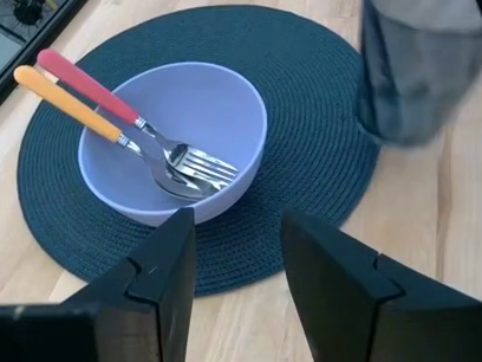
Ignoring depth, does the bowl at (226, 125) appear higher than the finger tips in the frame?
yes
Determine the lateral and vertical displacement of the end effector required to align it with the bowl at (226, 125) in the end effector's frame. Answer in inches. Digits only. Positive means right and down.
0.5, 1.4
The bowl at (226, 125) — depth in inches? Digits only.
13.0
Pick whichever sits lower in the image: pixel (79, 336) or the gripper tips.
pixel (79, 336)
